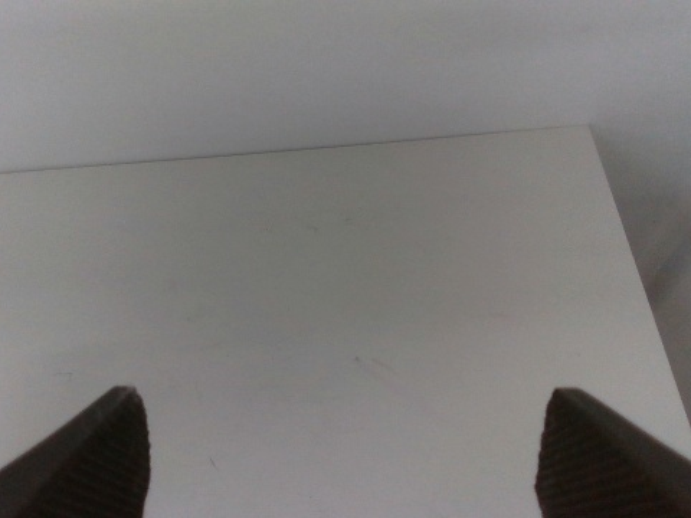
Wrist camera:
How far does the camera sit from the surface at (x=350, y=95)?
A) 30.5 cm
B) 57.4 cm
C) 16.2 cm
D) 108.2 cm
B
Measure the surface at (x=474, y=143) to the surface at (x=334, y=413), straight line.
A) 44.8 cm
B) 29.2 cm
B
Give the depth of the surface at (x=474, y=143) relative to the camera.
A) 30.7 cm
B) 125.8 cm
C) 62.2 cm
C
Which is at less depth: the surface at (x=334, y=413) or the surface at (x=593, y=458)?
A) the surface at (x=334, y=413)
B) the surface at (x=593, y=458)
B
